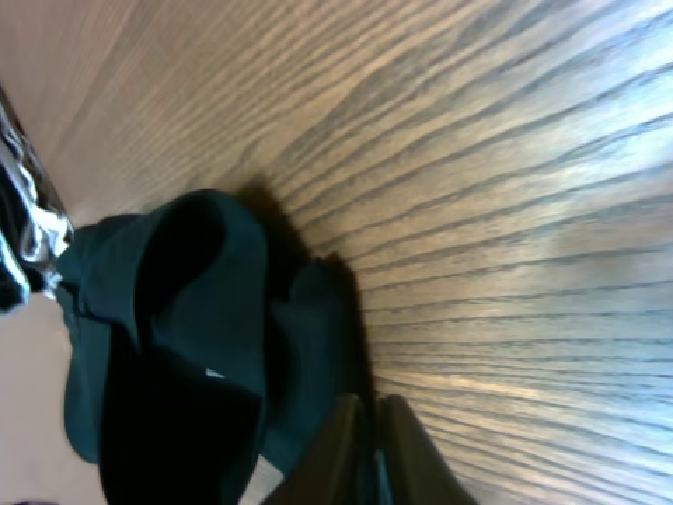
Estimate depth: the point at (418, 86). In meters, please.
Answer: 0.145 meters
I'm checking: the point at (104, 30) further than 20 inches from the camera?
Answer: no
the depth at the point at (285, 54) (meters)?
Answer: 0.184 meters
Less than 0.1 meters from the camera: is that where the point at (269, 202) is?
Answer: no
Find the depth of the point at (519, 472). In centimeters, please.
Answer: 17.3 centimeters
